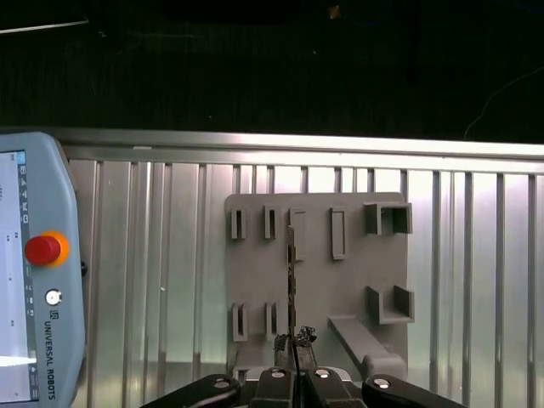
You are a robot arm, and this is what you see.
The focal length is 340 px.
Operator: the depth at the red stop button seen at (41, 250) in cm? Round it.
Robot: Looks like 32 cm.
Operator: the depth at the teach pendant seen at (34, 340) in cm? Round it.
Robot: Looks like 34 cm.
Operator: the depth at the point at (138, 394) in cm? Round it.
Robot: Looks like 38 cm.
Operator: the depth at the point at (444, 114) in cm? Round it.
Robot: Looks like 123 cm.
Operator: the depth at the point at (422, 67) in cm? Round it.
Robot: Looks like 123 cm.
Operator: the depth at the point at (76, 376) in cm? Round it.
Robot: Looks like 34 cm.
